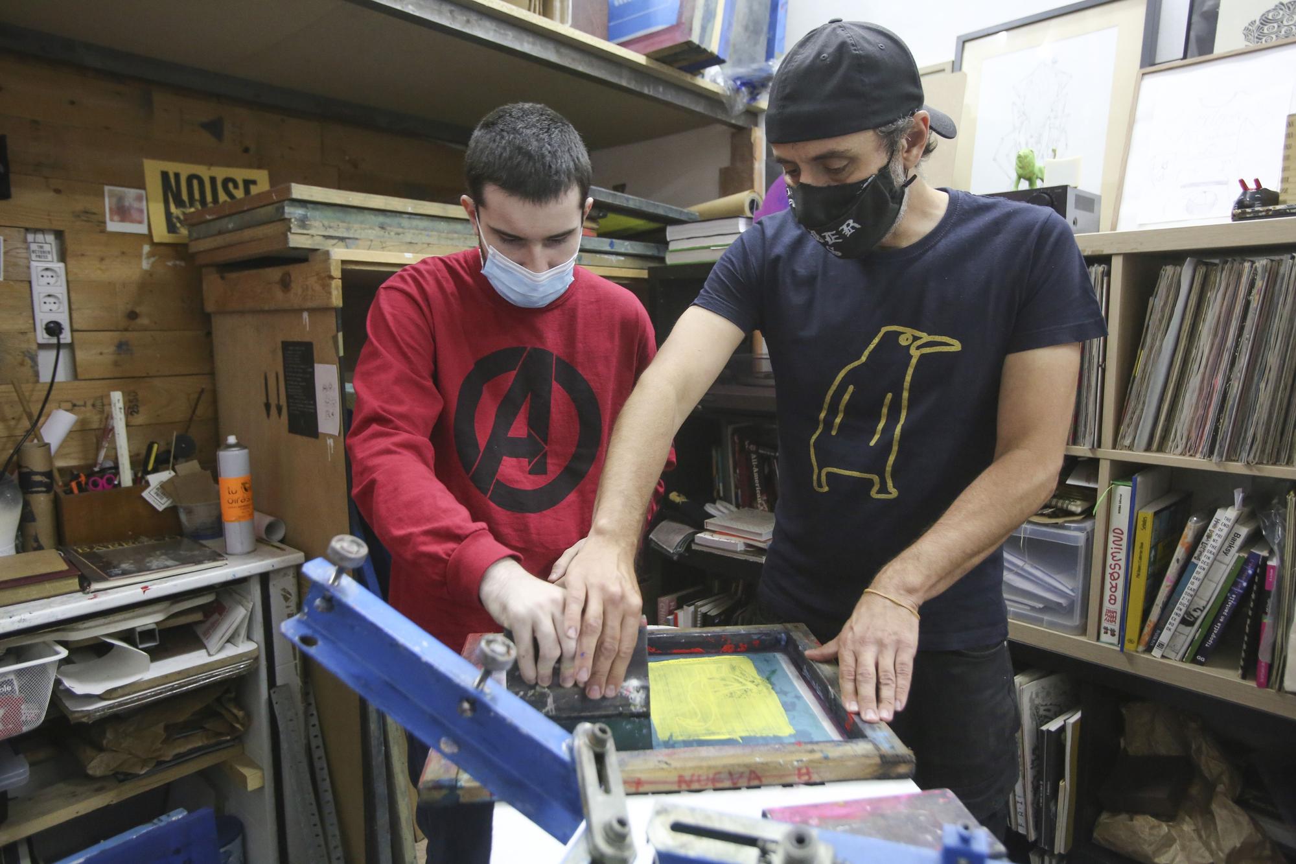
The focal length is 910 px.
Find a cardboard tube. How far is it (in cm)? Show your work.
Pixel: (36, 497)
Endpoints: (34, 441), (39, 548)
Span in pixels = √((39 - 34)² + (548 - 441)²) = 107 px
Actual span ≈ 20.2 cm
Depth = focal length × actual span / span in pixels = 910 × 20.2 / 107 = 171.8 cm
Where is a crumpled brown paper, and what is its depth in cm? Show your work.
Pixel: (159, 732)
Endpoints: (76, 756), (240, 707)
Span in pixels = √((240 - 76)² + (756 - 707)²) = 171 px
Actual span ≈ 31.8 cm
Depth = focal length × actual span / span in pixels = 910 × 31.8 / 171 = 169.2 cm
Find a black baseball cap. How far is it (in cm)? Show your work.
Pixel: (845, 85)
Endpoints: (770, 95), (919, 76)
Span in pixels = √((919 - 770)² + (95 - 76)²) = 150 px
Actual span ≈ 18.0 cm
Depth = focal length × actual span / span in pixels = 910 × 18.0 / 150 = 109.2 cm
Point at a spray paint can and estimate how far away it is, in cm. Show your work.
Pixel: (236, 497)
Endpoints: (231, 435), (241, 554)
Span in pixels = √((241 - 231)² + (554 - 435)²) = 119 px
Actual span ≈ 23.6 cm
Depth = focal length × actual span / span in pixels = 910 × 23.6 / 119 = 180.5 cm
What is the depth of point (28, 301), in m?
1.758
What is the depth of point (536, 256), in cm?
132.9
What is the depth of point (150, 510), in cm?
188.1
